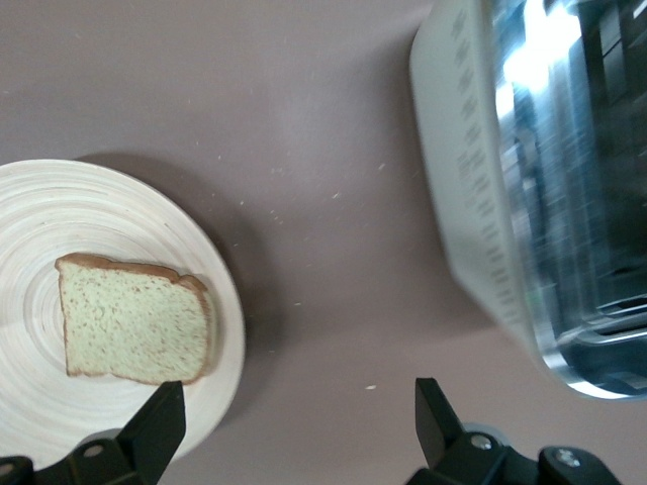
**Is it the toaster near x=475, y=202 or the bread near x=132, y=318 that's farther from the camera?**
The bread

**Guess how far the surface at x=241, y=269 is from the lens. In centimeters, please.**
~37.0 centimeters

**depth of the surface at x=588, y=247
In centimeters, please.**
~18.5 centimeters

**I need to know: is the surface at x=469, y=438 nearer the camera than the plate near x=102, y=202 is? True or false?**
True

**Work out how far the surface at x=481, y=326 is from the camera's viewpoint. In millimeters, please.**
~376 millimeters

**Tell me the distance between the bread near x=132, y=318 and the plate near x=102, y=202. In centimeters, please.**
~10.7 centimeters

